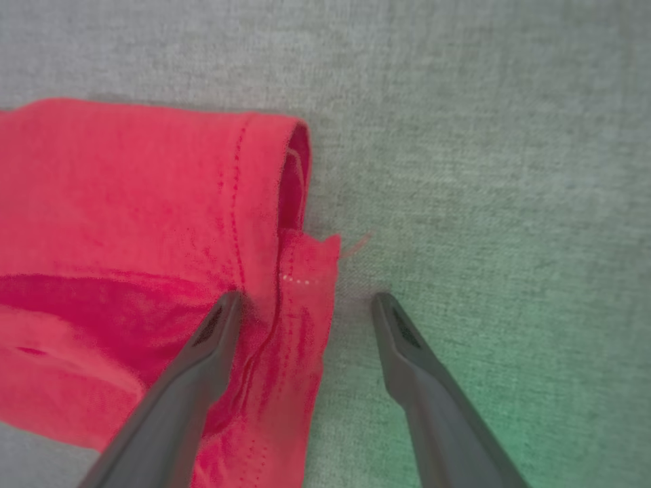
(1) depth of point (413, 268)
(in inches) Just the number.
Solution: 3.9
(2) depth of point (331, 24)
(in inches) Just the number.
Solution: 3.9
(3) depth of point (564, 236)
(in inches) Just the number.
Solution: 3.6
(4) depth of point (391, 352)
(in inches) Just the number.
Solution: 3.3
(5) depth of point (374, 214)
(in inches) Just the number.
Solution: 3.9
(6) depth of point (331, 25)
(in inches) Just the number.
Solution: 3.9
